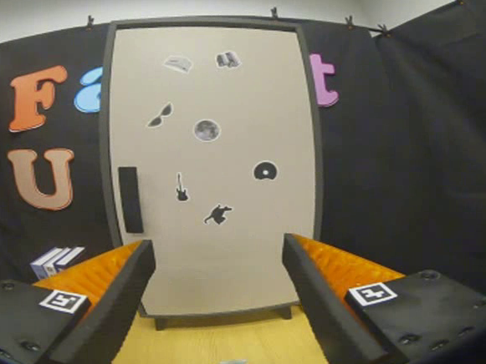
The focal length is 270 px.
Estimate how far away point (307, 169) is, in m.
0.504
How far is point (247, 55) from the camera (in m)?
0.502
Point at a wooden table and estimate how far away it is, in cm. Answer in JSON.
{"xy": [191, 347], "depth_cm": 53.7}
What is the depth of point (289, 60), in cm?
50.8
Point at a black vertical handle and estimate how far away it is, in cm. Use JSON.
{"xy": [130, 199], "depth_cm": 45.6}
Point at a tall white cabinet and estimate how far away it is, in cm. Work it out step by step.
Pixel: (212, 171)
Edge pixels: (137, 171), (316, 168)
Size in the image = √((316 - 137)² + (171 - 168)²) = 179 px
Actual size ≈ 33.9 cm
Depth = focal length × actual size / size in the image = 270 × 33.9 / 179 = 51.1 cm
